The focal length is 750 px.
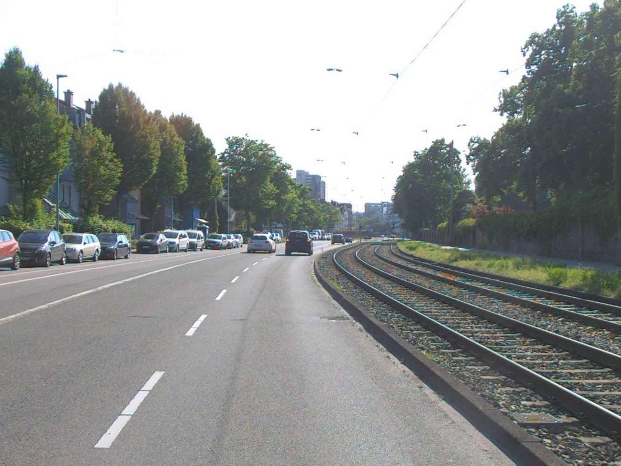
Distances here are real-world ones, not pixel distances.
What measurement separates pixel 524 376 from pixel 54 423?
504 cm

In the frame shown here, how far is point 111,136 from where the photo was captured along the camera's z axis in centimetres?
5489

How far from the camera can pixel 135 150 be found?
59.9 meters

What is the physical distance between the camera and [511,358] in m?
9.85

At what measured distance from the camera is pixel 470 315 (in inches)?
585

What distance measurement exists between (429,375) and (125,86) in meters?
57.9

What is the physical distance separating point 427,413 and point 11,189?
46.9m

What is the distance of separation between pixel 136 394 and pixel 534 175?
56171 mm

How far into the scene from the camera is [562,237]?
44.8 metres

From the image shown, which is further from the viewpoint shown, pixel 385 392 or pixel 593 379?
pixel 593 379

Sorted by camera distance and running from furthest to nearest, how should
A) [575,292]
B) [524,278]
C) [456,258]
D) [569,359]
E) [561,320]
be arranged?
1. [456,258]
2. [524,278]
3. [575,292]
4. [561,320]
5. [569,359]

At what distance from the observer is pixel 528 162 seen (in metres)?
60.6

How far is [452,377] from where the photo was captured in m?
7.70

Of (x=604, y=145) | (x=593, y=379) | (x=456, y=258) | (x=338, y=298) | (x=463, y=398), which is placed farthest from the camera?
(x=604, y=145)

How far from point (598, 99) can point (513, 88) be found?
57.4 feet

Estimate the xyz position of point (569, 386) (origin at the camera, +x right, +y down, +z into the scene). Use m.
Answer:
(2.77, 1.57, 8.18)

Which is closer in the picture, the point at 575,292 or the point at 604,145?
the point at 575,292

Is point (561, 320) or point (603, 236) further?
point (603, 236)

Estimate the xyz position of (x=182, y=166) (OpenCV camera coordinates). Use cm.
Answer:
(-1226, -605, 7203)

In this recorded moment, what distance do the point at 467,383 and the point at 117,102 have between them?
5697 centimetres

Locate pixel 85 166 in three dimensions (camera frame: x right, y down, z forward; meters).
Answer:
(-16.18, -4.54, 53.53)

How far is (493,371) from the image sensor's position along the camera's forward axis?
870 cm

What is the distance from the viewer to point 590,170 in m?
49.7
